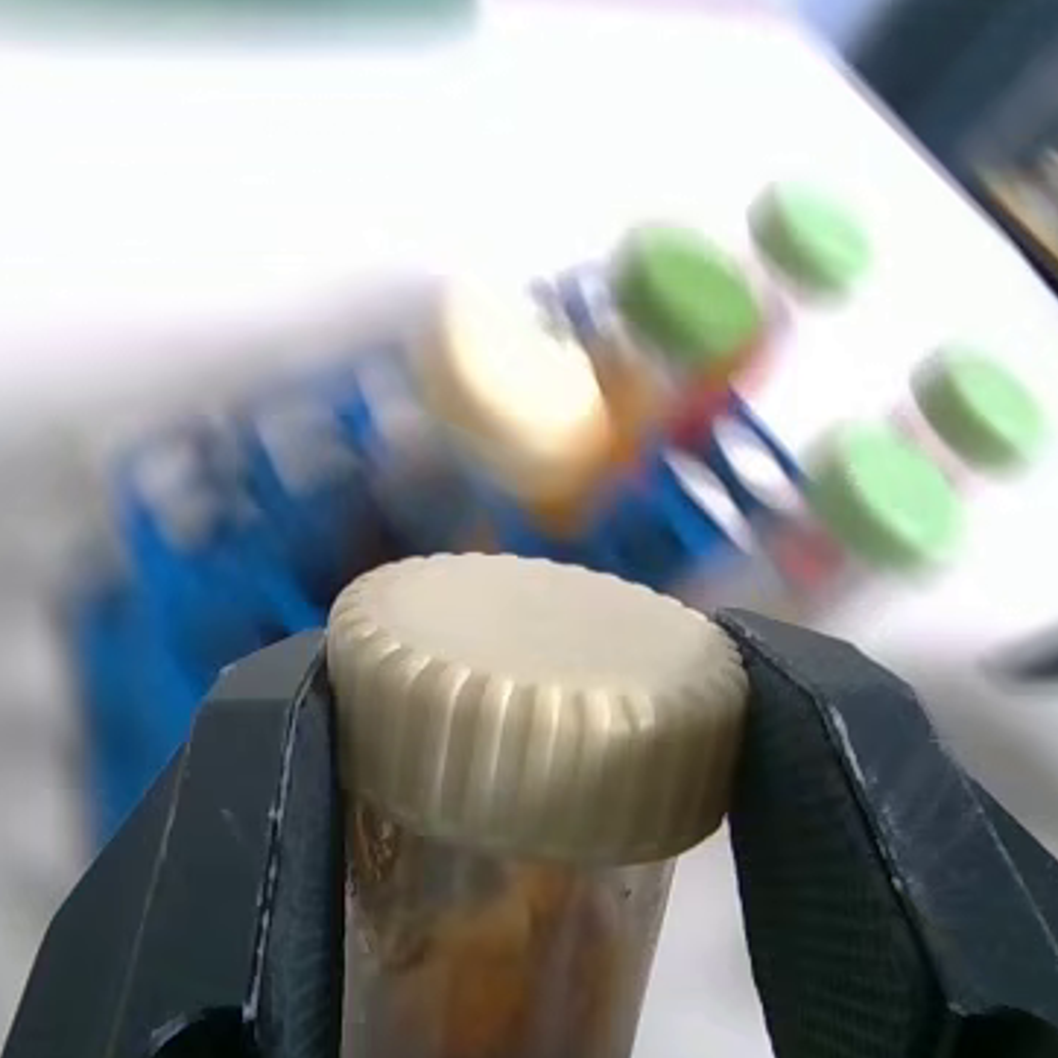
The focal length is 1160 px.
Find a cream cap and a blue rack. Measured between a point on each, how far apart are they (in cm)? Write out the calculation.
Cream cap: at (539, 702), depth ≈ 7.8 cm
Blue rack: at (223, 559), depth ≈ 24.7 cm
Gap across the image ≈ 5.1 cm
Depth gap = 24.7 − 7.8 = 16.9 cm
Straight-line distance = √(gap across the image² + depth gap²) = √(5.1² + 16.9²) = 17.7 cm
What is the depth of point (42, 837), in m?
0.24
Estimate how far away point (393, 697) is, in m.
0.08
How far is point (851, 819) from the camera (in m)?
0.07
